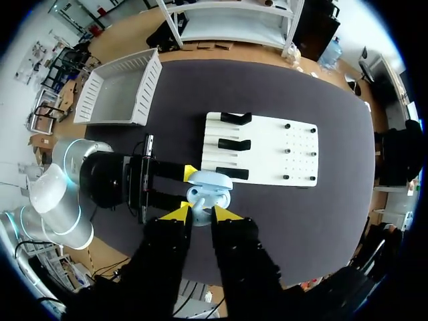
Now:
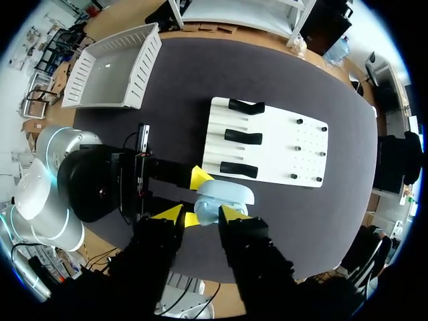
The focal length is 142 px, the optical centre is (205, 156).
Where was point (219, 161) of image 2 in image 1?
[214, 167]
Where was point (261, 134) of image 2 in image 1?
[249, 141]
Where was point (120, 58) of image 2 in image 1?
[126, 80]
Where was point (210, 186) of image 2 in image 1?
[197, 175]
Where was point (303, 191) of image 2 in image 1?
[297, 191]
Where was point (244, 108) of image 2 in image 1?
[234, 119]
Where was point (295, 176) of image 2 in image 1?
[288, 177]
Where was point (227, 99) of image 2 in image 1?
[219, 113]
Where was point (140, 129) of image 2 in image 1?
[145, 138]
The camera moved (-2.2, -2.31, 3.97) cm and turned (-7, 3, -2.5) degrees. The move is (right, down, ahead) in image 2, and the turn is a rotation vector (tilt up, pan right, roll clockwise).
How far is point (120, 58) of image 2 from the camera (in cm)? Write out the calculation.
In image 1: (126, 80)
Lens distortion: too large to triangulate
Estimated depth ≈ 31.1 cm
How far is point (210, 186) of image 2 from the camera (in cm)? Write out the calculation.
In image 1: (197, 175)
Lens distortion: small
With the camera's turn undone = (197, 175) rotated by (7, -3, 2.5) degrees = (189, 157)
Shift in y = 157 − 186 = -29 px
Pixels from centre = 157 − 156 = 1 px
Depth = (focal length × move down − pixels from centre × move ahead) ÷ shift = (142 × (-2.31) − 1 × 3.97) ÷ (-29) = (-328.02 − 3.97) ÷ (-29) = -331.99 ÷ (-29) = 11.4 cm
